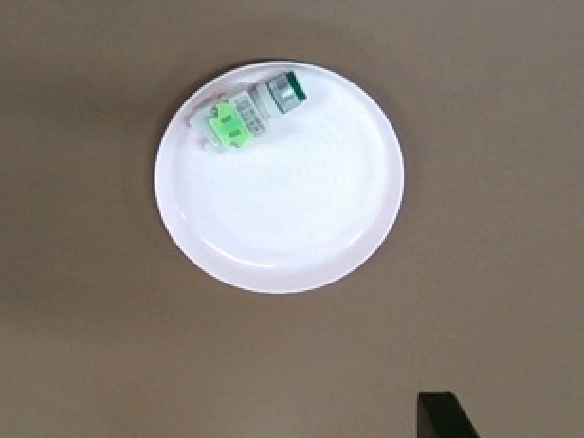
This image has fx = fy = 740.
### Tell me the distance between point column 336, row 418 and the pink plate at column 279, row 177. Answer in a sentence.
From point column 336, row 418 to the pink plate at column 279, row 177 it is 230 millimeters.

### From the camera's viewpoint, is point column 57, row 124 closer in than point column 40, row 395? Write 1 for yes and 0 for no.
1

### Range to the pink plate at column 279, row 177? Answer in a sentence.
The pink plate at column 279, row 177 appears at a camera distance of 559 millimeters.

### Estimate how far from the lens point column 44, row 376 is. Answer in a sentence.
From the viewpoint of this photo, point column 44, row 376 is 628 millimeters away.

